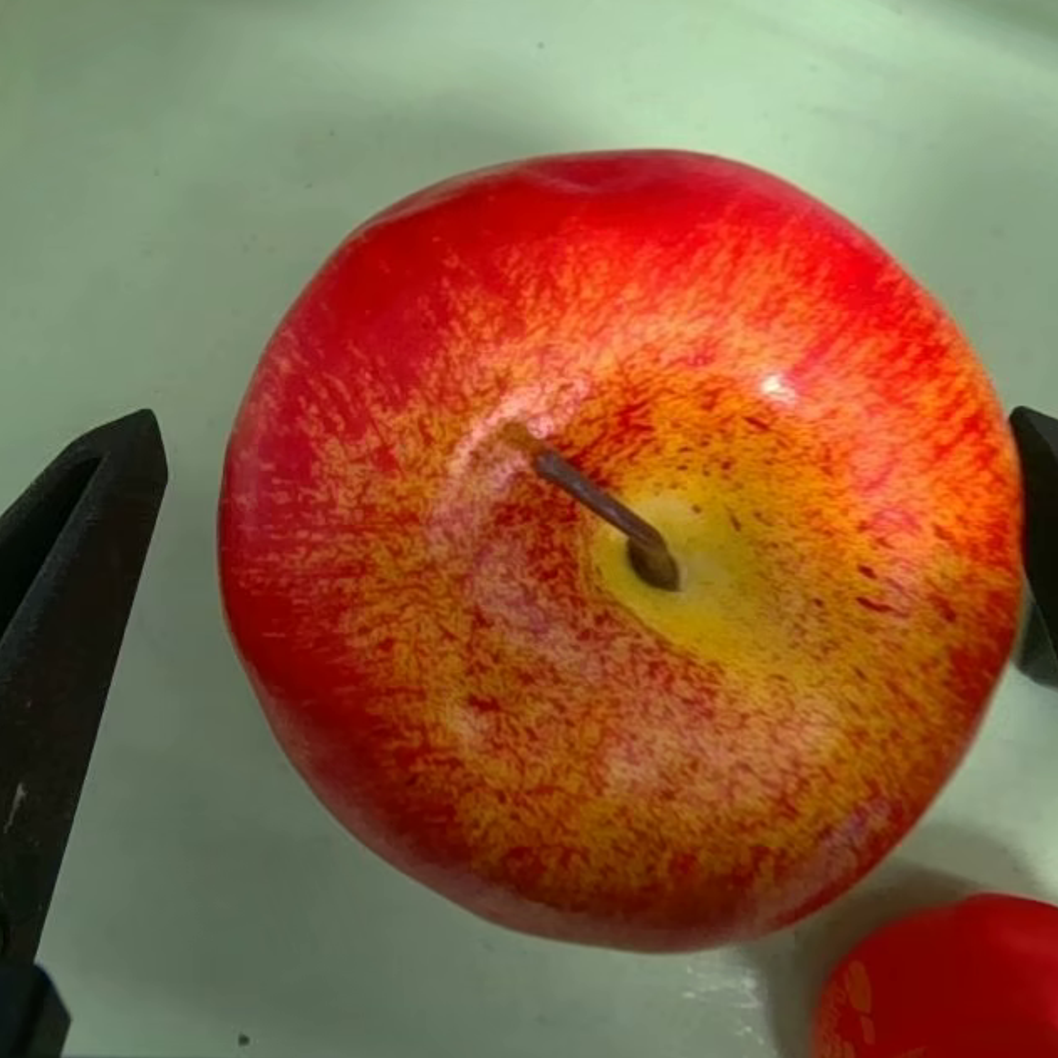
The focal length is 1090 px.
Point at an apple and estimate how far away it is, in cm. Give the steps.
Location: (626, 503)
Edge pixels: (282, 323), (957, 761)
Span in pixels = sqrt((957 - 282)^2 + (761 - 323)^2) = 805 px
True span ≈ 7.0 cm
Depth = focal length * true span / span in pixels = 1090 * 7.0 / 805 = 9.5 cm
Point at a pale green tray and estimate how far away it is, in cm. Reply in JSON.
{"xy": [185, 62], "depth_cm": 15.7}
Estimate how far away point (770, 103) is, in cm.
16.3
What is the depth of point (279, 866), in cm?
15.1
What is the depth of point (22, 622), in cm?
8.6
